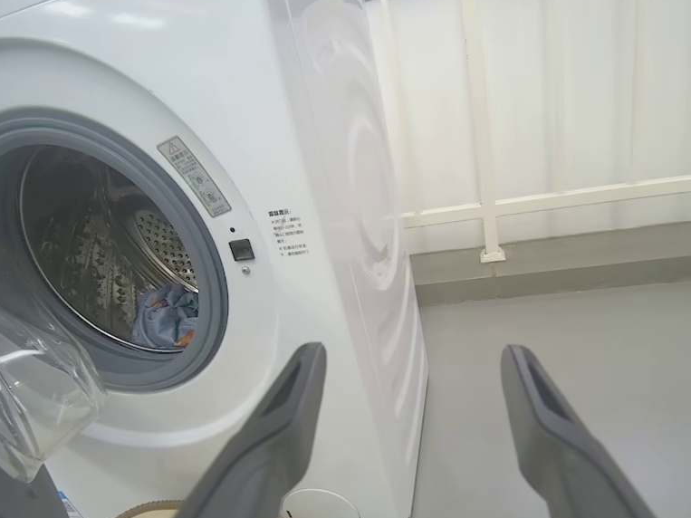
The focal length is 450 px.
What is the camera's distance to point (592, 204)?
1.085m

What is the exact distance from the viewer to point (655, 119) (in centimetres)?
101.0

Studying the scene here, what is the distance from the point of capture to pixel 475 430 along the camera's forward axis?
712 mm

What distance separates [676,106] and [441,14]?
60.6 cm

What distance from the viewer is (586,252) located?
106.7 cm

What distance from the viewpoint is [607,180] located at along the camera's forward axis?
1.088m

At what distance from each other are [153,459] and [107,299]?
283 millimetres

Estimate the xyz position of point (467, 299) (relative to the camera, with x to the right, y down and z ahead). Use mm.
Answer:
(314, 104, 1110)

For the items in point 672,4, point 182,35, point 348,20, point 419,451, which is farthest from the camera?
point 672,4

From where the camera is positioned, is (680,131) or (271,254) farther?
(680,131)

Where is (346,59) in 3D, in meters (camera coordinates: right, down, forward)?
(0.002, -0.237, 0.541)

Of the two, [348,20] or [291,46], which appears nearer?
[291,46]

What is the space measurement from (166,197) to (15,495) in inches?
10.68

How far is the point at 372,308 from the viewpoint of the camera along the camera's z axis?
1.772 ft

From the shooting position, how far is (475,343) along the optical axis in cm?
94.3

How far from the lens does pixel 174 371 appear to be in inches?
21.75

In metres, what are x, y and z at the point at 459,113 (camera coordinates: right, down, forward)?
(0.288, -0.367, 1.109)

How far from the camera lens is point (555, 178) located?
3.652 feet

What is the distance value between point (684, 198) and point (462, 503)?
1.007 m

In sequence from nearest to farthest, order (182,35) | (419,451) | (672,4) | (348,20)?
(182,35) < (348,20) < (419,451) < (672,4)

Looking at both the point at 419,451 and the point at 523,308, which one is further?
the point at 523,308

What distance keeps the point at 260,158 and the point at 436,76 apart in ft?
2.722

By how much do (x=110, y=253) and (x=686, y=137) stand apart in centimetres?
129.2
